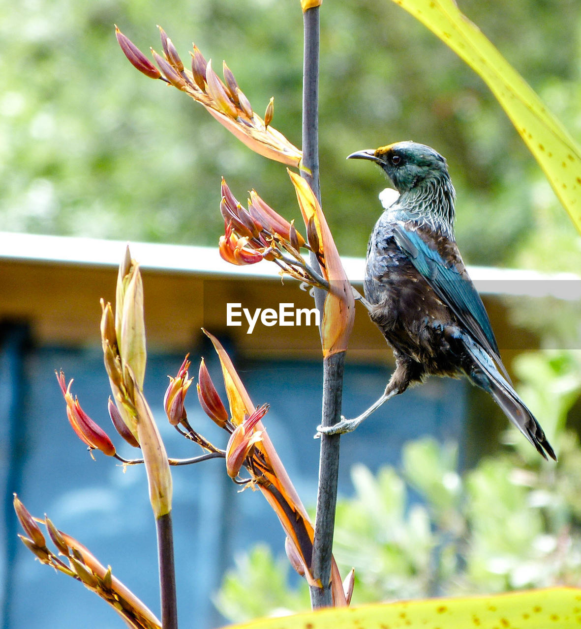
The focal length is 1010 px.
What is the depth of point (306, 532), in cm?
73.5
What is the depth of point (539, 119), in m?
0.660
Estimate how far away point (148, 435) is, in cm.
66.6
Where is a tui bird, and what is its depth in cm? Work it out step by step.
Pixel: (429, 290)
Edge pixels: (386, 146), (545, 456)
Size in pixels = √((545 - 386)² + (456 - 146)²) = 348 px
Physical size ≈ 27.0 cm
Distance from the camera = focal length · physical size / size in pixels = 1010 · 27.0 / 348 = 78.4 cm
